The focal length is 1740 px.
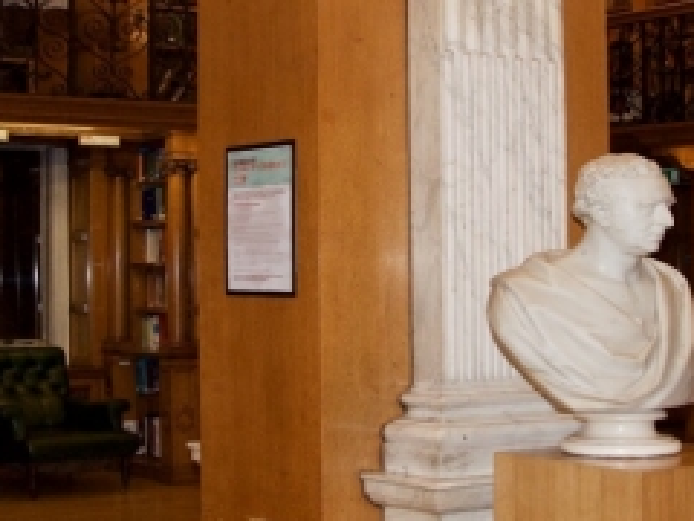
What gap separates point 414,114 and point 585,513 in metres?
1.14

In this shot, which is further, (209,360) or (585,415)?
(209,360)

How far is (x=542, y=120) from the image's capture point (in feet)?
14.6

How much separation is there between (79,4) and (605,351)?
31.5 feet

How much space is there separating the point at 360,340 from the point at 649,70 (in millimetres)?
8907

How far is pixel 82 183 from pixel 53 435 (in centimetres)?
222

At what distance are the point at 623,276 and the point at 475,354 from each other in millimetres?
566

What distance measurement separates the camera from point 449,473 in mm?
4177

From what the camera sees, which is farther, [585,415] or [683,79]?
[683,79]

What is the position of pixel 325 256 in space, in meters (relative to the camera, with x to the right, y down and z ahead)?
(-0.05, -0.01, 4.26)

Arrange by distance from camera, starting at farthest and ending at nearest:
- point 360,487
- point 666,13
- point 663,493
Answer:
point 666,13, point 360,487, point 663,493

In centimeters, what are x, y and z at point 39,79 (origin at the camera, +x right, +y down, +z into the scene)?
(-204, -120, 1149)

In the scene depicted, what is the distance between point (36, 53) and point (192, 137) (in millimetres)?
1112

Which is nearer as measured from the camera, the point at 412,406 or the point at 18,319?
the point at 412,406

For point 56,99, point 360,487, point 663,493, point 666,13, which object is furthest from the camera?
point 666,13

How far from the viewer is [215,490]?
4686 millimetres

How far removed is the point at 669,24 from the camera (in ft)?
41.5

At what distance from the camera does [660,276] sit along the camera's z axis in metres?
3.96

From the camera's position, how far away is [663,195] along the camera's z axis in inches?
150

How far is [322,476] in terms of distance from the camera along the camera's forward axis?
4.27 metres

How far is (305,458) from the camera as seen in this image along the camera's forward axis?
14.2ft

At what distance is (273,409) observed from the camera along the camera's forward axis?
4432 millimetres

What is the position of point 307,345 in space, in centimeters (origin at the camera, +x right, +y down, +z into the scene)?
(-10, 21, 429)
